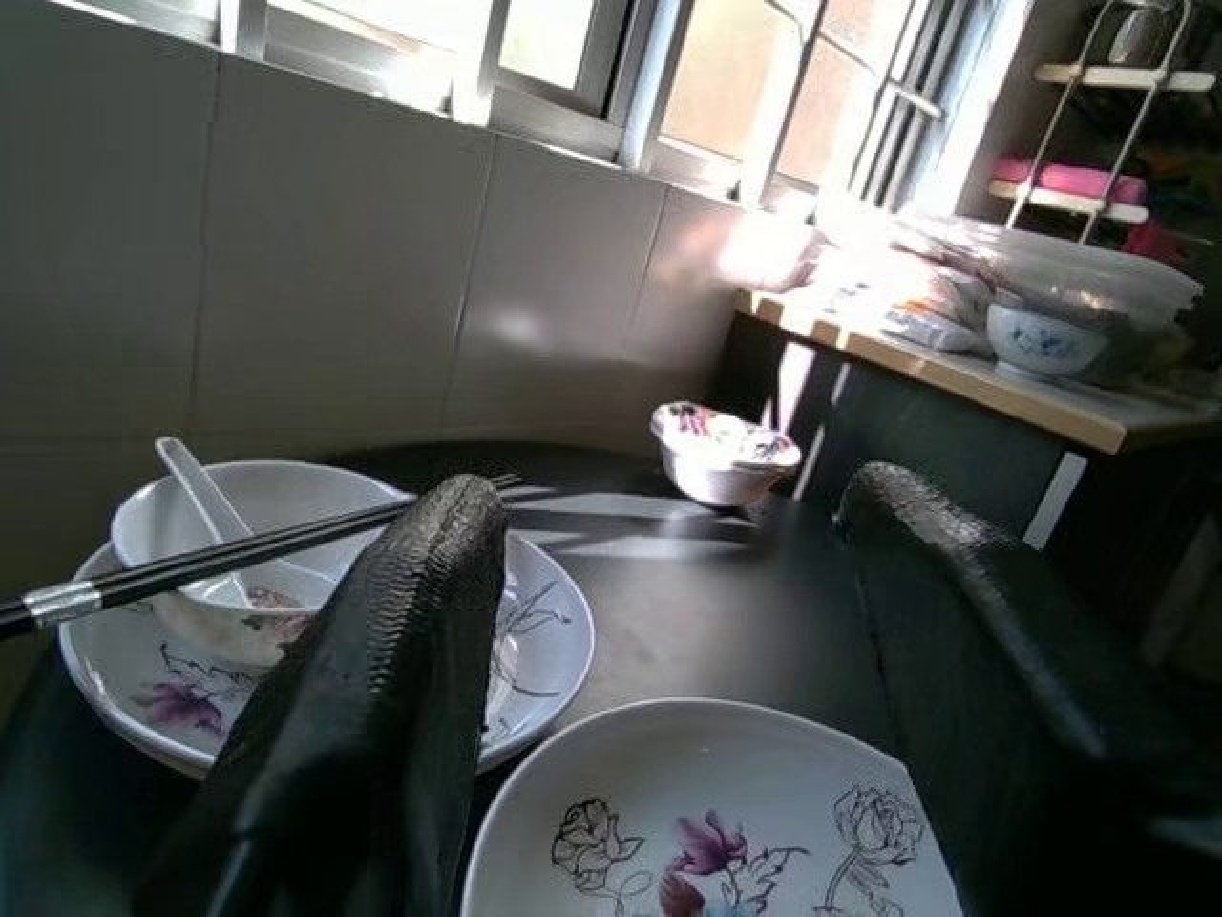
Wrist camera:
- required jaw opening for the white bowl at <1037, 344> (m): 0.056
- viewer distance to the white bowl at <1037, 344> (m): 0.754
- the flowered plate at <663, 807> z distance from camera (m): 0.285
